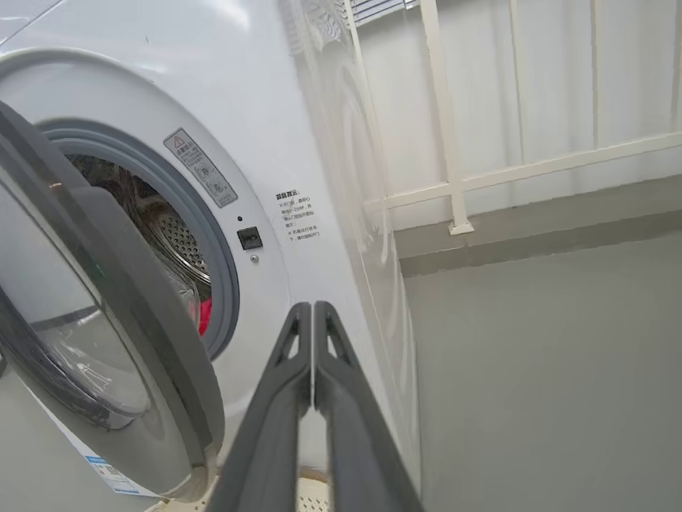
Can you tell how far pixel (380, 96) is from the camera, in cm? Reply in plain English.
The estimated depth of pixel (380, 96) from the camera is 127.2 cm.

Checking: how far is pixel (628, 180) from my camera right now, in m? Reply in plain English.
Looking through the camera, pixel (628, 180) is about 1.277 m away.

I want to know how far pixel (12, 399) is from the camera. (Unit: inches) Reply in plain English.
The range from the camera to pixel (12, 399) is 46.1 in.

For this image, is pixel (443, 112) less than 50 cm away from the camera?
No.

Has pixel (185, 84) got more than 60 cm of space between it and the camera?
No.

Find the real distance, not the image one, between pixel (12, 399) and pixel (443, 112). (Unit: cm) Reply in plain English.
distance from pixel (12, 399) to pixel (443, 112) is roughly 189.6 cm

